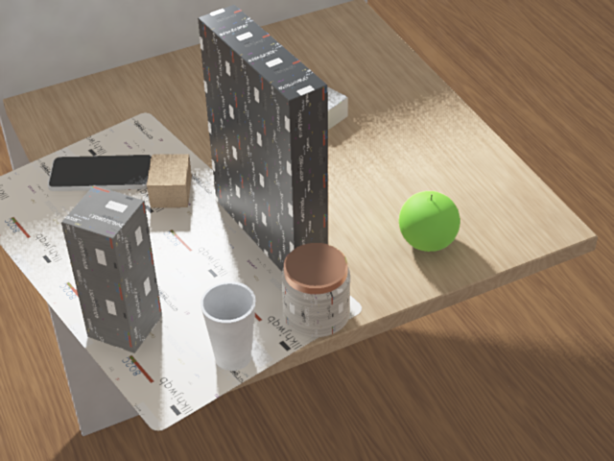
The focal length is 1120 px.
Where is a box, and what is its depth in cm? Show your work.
Location: (169, 181)
Edge pixels: (168, 155), (170, 207)
Size in the image = sqrt((170 - 168)**2 + (207 - 155)**2) = 52 px
Physical size ~ 7.9 cm
Depth = focal length * physical size / size in the image = 1120 * 7.9 / 52 = 170.2 cm
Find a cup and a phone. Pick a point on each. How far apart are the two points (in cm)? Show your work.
Cup: pixel (229, 333), depth ~ 133.9 cm
Phone: pixel (100, 172), depth ~ 166.8 cm
Difference in the image plane ~ 30.1 cm
Depth difference = 166.8 - 133.9 = 32.9 cm
Straight-line distance = sqrt(difference in the image plane**2 + depth difference**2) = sqrt(30.1**2 + 32.9**2) = 44.6 cm
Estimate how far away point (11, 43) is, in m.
1.764
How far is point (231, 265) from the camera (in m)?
1.533
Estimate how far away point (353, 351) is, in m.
2.599
